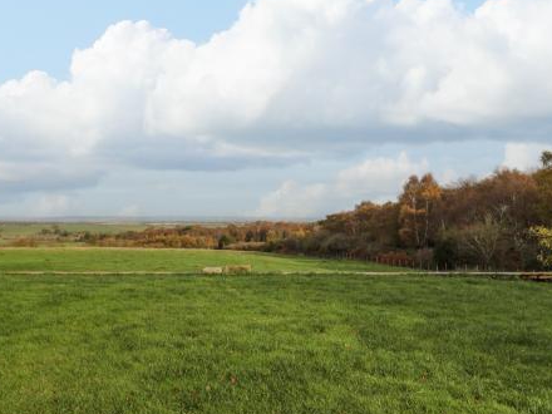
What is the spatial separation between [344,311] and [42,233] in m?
68.8

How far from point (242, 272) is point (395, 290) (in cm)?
775

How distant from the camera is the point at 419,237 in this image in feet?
181

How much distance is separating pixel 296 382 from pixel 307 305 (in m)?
5.49

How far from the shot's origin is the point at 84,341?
857 cm

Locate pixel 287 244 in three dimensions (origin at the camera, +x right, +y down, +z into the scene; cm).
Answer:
(167, 534, 6874)

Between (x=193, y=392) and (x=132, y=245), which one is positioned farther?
(x=132, y=245)

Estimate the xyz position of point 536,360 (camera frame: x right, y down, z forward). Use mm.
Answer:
(4017, 2365, 7514)

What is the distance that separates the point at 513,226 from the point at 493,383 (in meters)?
40.6

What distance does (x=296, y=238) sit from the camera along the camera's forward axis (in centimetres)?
6917

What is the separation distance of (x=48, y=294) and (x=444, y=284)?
40.4 ft

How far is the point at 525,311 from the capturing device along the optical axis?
11143mm

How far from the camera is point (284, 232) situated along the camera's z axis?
76103 mm

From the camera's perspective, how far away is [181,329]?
9.31 metres

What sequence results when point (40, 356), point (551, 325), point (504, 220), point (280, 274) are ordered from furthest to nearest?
point (504, 220), point (280, 274), point (551, 325), point (40, 356)

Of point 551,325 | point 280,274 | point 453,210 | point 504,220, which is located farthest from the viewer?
point 453,210

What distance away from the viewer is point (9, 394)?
6187mm

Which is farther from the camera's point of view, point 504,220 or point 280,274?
point 504,220

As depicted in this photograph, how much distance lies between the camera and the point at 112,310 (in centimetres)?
1102

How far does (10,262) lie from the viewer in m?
27.6

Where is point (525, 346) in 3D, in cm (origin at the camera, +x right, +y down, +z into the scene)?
(421, 236, 821)

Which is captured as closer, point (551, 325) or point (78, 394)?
point (78, 394)

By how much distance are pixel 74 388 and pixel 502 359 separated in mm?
6348
